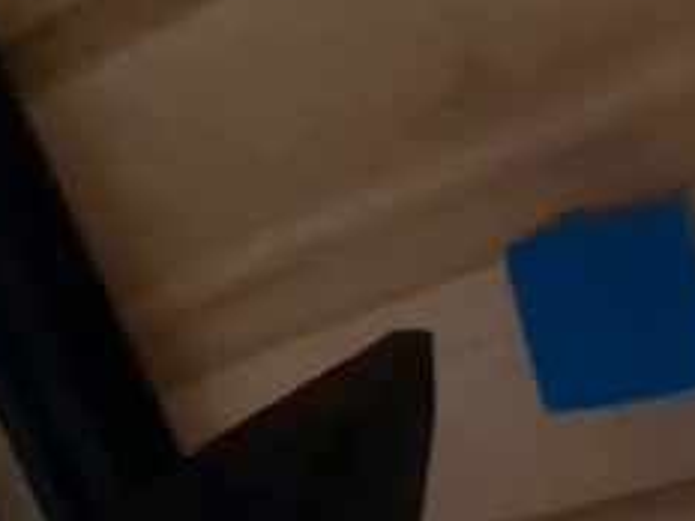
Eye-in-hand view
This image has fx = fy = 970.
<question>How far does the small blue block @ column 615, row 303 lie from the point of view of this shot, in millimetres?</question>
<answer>154 millimetres</answer>
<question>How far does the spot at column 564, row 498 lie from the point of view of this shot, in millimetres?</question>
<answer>196 millimetres</answer>
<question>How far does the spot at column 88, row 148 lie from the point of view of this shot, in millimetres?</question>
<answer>227 millimetres</answer>
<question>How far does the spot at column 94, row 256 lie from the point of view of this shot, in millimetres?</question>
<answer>231 millimetres</answer>
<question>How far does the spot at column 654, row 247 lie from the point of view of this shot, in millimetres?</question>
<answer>150 millimetres</answer>
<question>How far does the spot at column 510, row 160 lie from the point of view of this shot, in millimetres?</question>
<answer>188 millimetres</answer>
